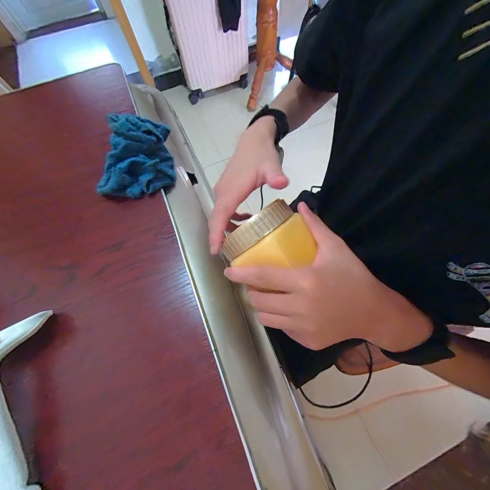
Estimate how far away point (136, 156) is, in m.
0.279
